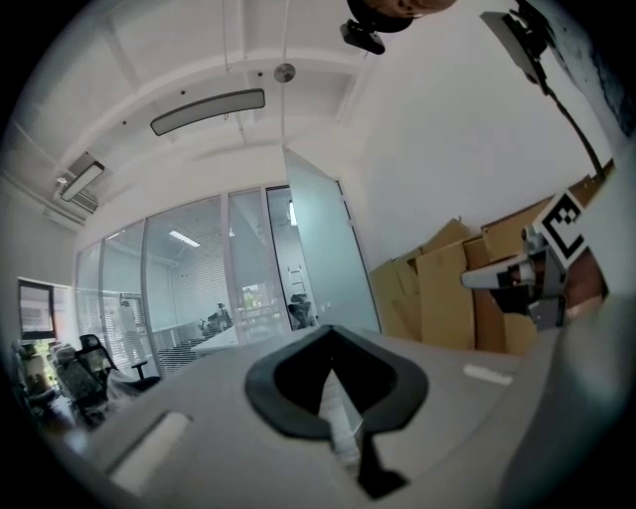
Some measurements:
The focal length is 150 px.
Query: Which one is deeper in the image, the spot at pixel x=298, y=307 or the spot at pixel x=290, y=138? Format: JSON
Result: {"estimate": "spot at pixel x=290, y=138"}
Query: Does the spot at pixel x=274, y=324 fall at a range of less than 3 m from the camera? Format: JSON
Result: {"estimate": true}
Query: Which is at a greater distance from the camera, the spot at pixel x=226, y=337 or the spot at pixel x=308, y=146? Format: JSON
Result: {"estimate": "spot at pixel x=308, y=146"}
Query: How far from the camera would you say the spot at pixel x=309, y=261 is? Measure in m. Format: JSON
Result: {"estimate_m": 0.88}
